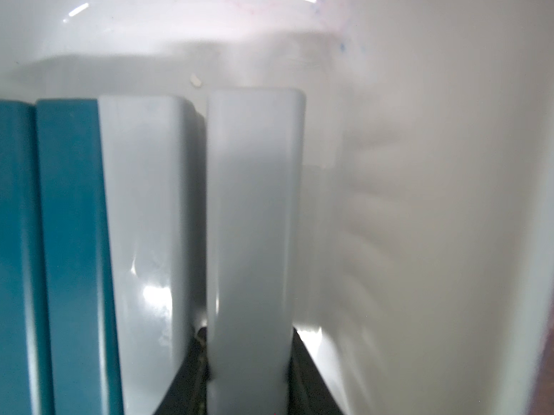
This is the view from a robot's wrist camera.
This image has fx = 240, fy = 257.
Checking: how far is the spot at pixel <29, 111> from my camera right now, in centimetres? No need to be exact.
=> Approximately 7 centimetres
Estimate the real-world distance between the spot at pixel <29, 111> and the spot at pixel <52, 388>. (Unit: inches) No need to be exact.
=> Approximately 4 inches
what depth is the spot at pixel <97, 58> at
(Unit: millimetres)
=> Approximately 91 millimetres
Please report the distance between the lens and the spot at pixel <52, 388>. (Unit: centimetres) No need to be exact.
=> Approximately 8 centimetres
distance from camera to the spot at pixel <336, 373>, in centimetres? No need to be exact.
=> Approximately 12 centimetres
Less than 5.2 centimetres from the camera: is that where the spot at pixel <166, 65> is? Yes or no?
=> No
